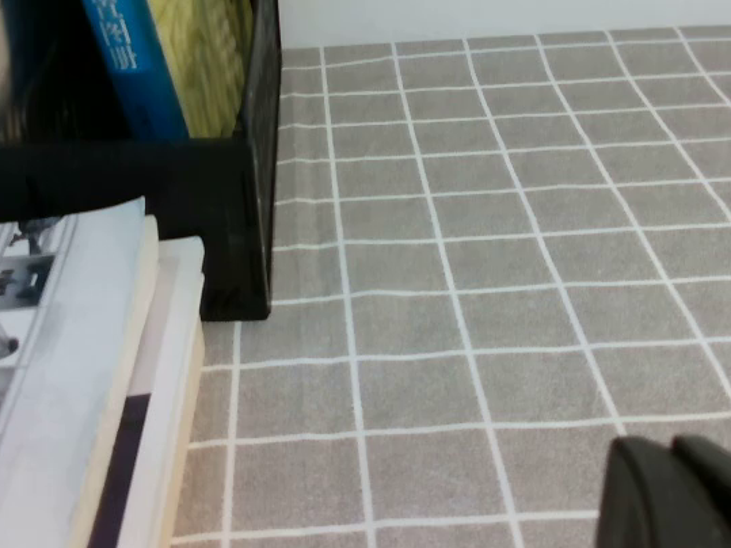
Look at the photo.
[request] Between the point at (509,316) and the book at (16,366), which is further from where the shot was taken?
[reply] the point at (509,316)
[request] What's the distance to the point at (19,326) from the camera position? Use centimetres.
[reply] roughly 26.6 cm
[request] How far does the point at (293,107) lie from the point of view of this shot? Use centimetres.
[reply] roughly 50.7 cm
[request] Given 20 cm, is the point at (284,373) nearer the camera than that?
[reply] no
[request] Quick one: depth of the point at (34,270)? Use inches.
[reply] roughly 11.2 in
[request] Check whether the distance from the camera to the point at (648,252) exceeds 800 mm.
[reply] no
